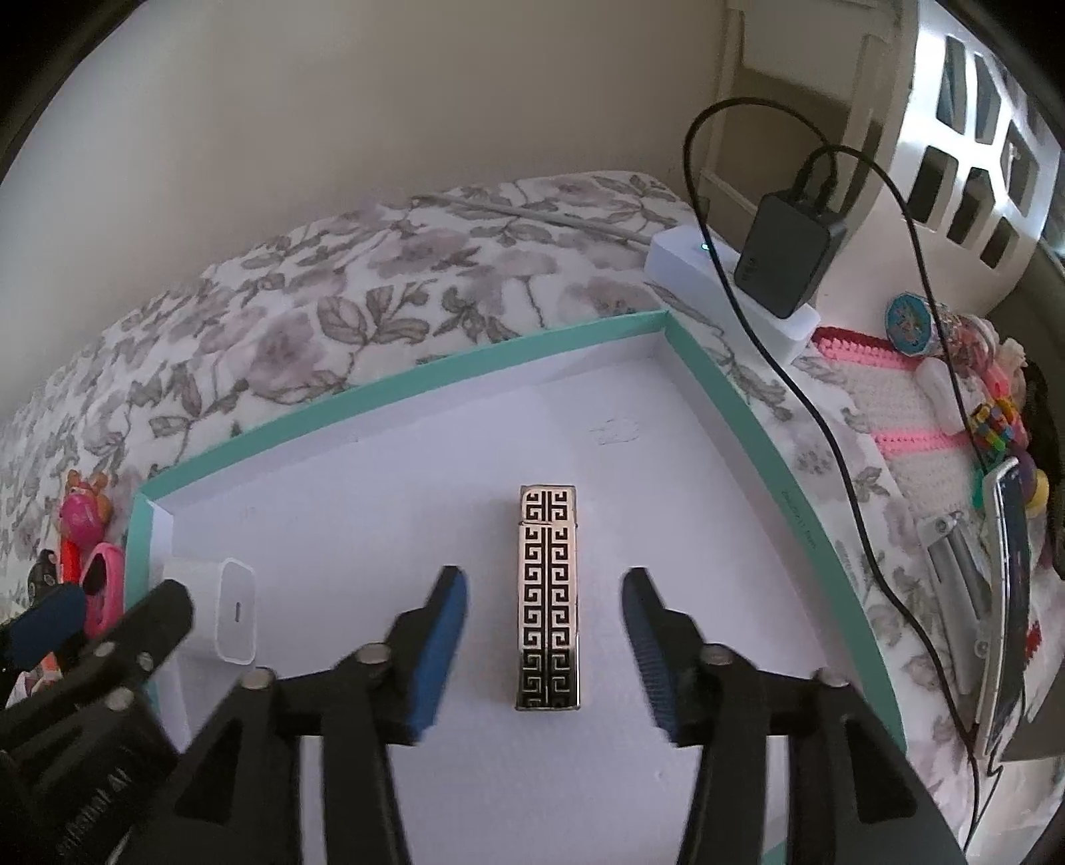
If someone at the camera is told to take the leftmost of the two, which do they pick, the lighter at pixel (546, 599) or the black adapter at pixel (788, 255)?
the lighter
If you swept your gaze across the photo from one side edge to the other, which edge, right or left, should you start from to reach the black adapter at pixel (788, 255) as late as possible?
left
